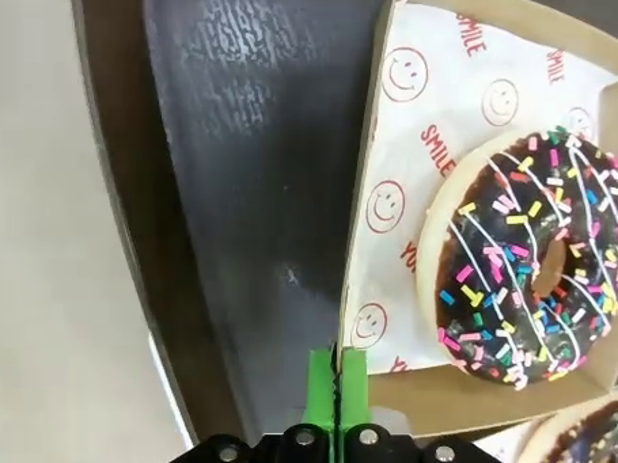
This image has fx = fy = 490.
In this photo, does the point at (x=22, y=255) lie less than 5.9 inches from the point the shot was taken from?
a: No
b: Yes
a: No

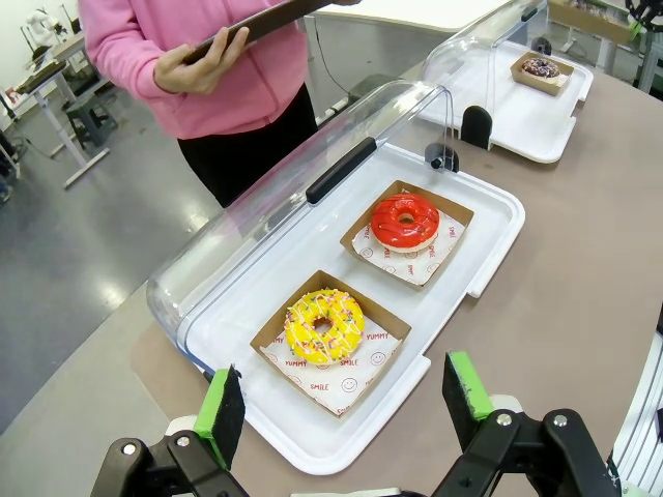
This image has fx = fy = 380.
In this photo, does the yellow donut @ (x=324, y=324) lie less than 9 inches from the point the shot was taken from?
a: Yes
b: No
b: No

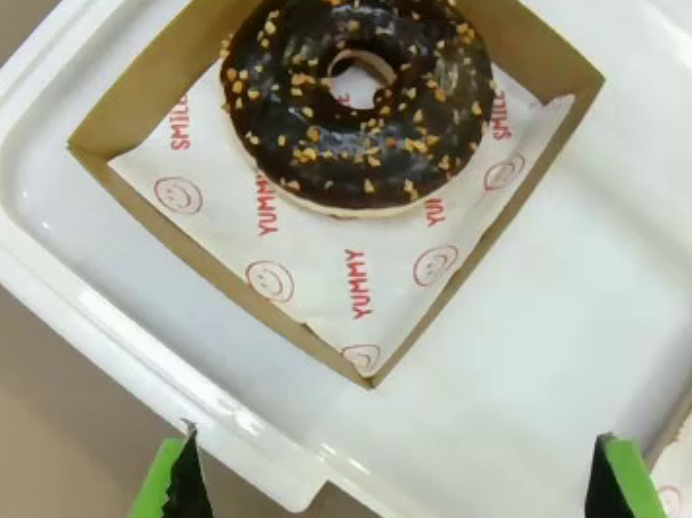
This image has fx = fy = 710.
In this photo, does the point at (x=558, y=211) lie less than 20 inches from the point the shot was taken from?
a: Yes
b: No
a: Yes

